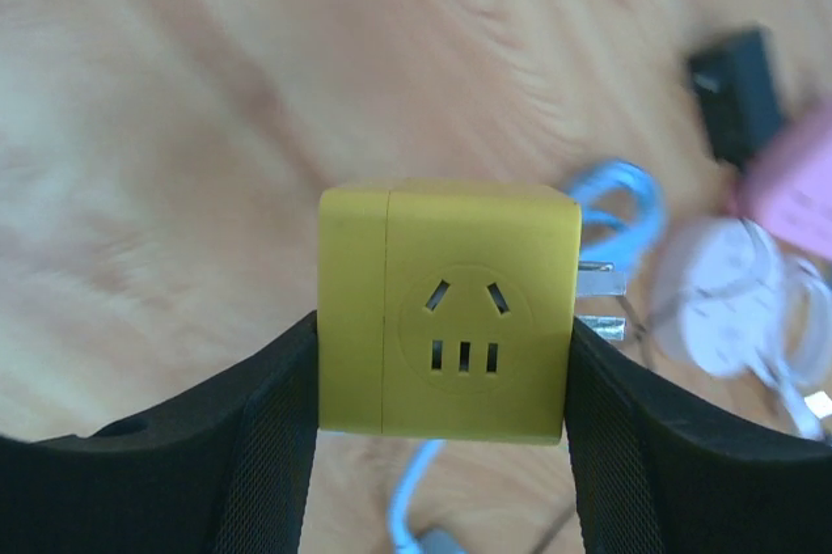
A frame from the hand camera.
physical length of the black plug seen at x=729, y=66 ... 7.5 centimetres.
